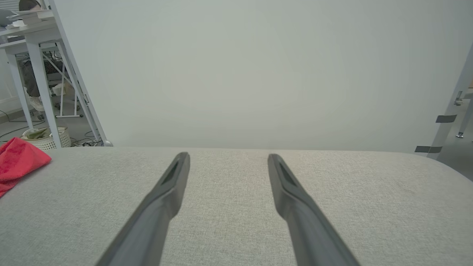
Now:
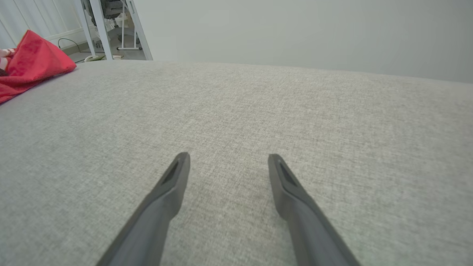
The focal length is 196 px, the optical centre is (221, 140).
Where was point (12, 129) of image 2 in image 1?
[30, 218]
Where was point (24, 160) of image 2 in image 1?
[59, 235]
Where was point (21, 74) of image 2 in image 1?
[6, 171]
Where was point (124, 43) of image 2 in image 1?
[63, 111]
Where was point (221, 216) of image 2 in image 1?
[178, 235]
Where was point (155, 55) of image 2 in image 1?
[108, 134]
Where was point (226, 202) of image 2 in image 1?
[179, 230]
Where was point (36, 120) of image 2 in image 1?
[48, 209]
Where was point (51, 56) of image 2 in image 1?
[34, 155]
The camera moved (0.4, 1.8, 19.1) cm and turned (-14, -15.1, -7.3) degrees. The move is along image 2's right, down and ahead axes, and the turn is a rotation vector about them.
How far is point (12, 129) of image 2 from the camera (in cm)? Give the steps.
In image 1: (30, 218)
Lens distortion: too large to triangulate
Depth: about 20.9 cm
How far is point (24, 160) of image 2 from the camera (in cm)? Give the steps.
In image 1: (59, 235)
Lens distortion: too large to triangulate
Depth: about 15.9 cm
